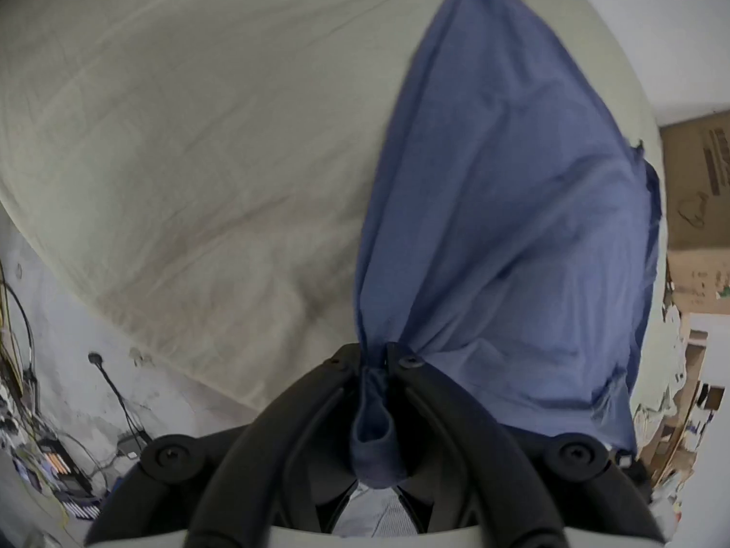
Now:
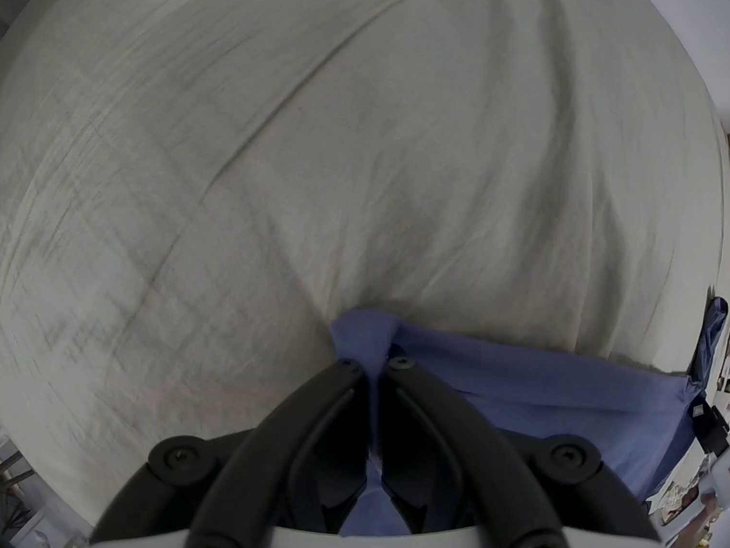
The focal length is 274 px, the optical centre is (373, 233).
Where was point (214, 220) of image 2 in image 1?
out of view
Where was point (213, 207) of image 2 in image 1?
out of view
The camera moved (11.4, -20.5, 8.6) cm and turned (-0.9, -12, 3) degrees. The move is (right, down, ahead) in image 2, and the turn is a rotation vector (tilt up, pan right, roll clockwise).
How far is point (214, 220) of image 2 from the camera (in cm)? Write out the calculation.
Same point in image 1: out of view, so can't triangulate
Depth by eye ~ 8.1 cm
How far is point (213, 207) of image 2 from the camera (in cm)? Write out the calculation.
Same point in image 1: out of view, so can't triangulate
Depth by eye ~ 8.2 cm
